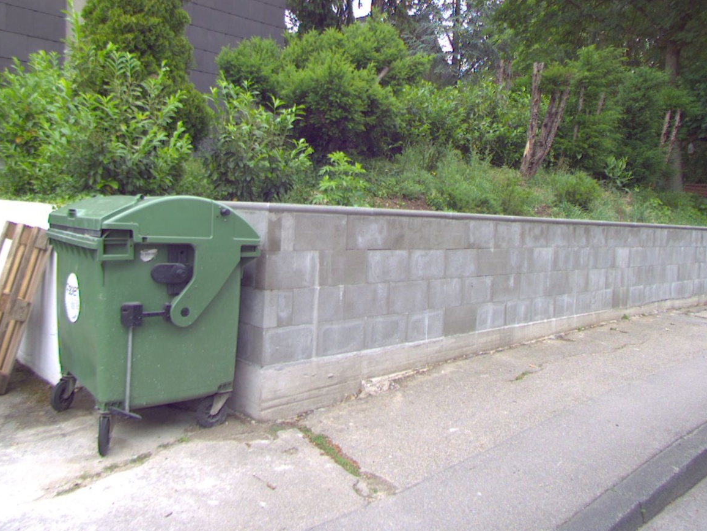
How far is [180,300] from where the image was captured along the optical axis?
3508 mm

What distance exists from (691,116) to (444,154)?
1366 cm

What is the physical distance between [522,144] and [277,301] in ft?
31.5

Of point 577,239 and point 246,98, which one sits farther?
point 577,239

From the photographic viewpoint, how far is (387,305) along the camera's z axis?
4899mm

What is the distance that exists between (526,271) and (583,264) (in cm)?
126

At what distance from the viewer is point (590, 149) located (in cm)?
1283

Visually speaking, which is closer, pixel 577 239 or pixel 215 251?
pixel 215 251

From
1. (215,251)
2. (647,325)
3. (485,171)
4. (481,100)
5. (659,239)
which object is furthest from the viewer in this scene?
(481,100)

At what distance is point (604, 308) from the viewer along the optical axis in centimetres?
770

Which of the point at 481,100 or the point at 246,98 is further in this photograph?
the point at 481,100

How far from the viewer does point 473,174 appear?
9.85m

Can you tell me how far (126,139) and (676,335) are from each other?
6.20 meters

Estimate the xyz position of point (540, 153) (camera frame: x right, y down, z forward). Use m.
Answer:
(3.48, -2.02, 11.49)

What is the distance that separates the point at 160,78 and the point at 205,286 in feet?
8.20

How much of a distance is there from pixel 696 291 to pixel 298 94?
278 inches

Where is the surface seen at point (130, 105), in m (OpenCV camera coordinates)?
(-1.97, -1.37, 5.19)

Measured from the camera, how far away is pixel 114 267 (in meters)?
3.33

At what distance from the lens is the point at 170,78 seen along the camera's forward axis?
5.47 meters

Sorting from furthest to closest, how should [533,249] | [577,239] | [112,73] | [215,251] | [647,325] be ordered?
[647,325] → [577,239] → [533,249] → [112,73] → [215,251]

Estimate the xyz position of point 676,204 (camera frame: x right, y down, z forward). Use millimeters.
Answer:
(7765, -1420, 15130)

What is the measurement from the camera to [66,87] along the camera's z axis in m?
4.85

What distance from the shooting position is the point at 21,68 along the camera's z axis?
23.7ft
